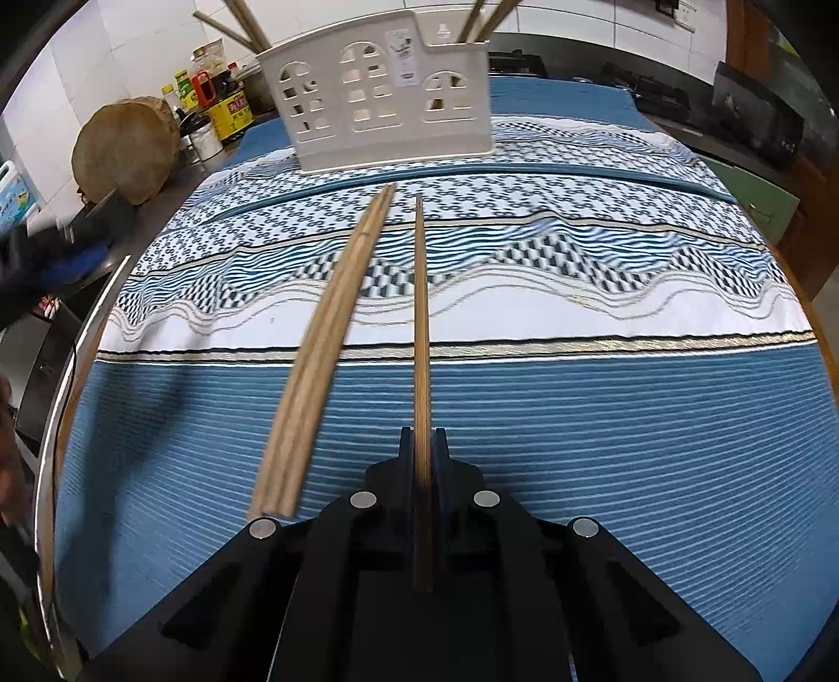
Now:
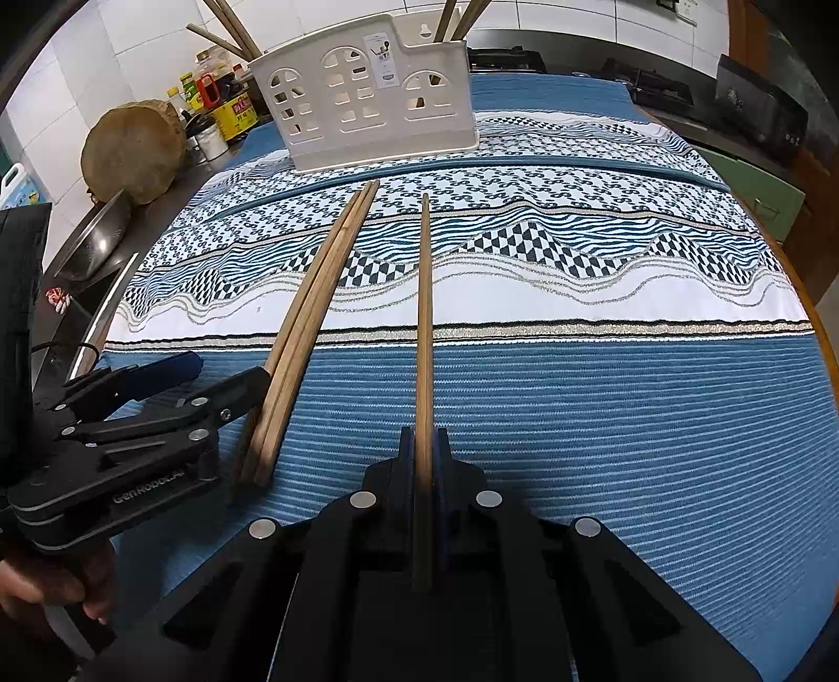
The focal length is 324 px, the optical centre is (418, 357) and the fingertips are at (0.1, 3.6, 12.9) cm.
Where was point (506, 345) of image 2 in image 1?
[547, 363]
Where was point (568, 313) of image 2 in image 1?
[604, 329]
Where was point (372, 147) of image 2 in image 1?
[384, 148]
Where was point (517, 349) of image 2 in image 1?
[558, 366]
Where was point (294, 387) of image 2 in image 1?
[318, 407]
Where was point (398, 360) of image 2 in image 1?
[438, 379]
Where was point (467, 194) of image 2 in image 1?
[490, 201]
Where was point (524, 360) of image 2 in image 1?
[567, 378]
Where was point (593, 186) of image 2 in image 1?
[613, 197]
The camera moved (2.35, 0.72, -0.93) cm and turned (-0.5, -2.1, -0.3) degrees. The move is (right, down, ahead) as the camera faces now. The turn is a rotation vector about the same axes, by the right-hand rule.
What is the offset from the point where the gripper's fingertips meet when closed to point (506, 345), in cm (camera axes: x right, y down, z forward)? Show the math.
Match in image 1: (547, 363)
Lens distortion: too large to triangulate
Estimated depth ≈ 14.8 cm
Right of the camera = (x - centre x) × depth / focal length = (506 - 418) × 14.8 / 324 = 4.0 cm
Down from the camera = (y - centre y) × depth / focal length = (345 - 357) × 14.8 / 324 = -0.5 cm
From the fingertips = (right, down, depth) - fingertips = (4.0, -0.5, 14.8) - (0.1, 3.6, 12.9) = (3.9, -4.1, 1.9) cm
Would closing now pinch that exact spot? no
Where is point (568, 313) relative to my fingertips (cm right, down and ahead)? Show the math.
Match in image 1: (604, 329)
Lens distortion: too large to triangulate
Estimated depth ≈ 14.9 cm
Right of the camera ≈ 7.5 cm
Down from the camera ≈ -2.2 cm
From the fingertips = (right, down, depth) - fingertips = (7.5, -2.2, 14.9) - (0.1, 3.6, 12.9) = (7.4, -5.8, 2.0) cm
Would closing now pinch that exact spot? no
